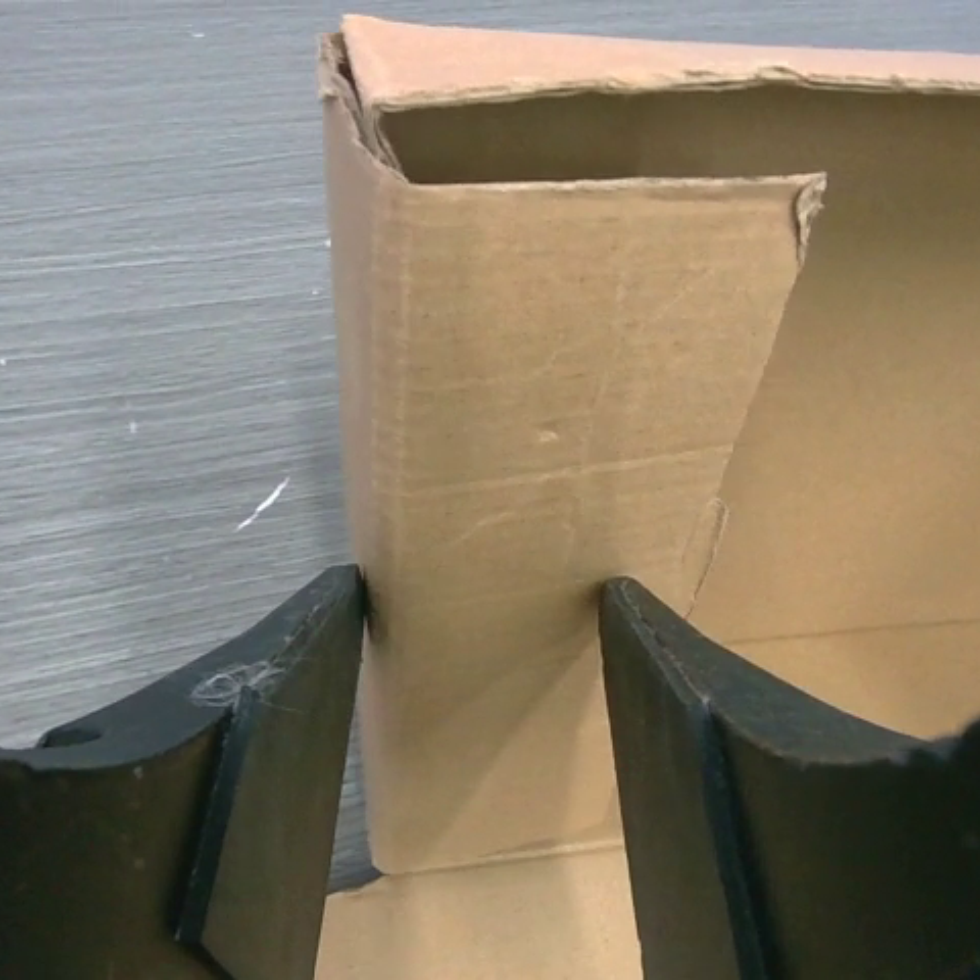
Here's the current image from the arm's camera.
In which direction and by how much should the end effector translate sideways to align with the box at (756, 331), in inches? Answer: right 1.6 in
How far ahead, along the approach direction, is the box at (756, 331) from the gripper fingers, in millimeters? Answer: 12 mm
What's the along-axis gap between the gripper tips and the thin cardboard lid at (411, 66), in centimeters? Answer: 3.1 cm
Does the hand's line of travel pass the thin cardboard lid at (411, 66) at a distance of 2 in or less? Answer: no
